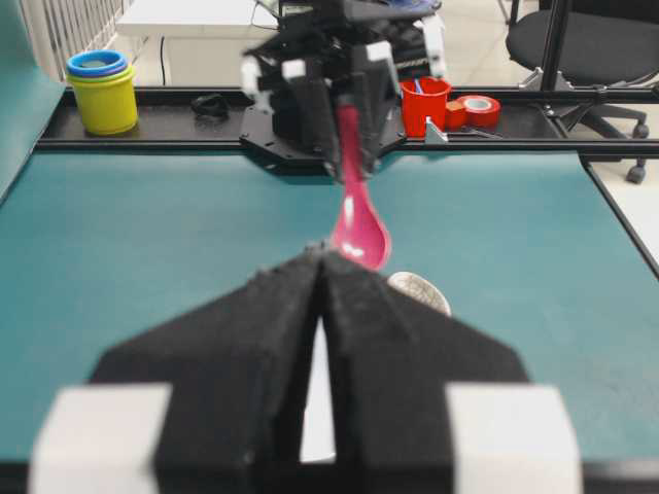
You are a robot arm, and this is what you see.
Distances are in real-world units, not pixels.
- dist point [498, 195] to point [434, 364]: 716 mm.
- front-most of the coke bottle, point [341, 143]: Not found.
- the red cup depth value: 852 mm.
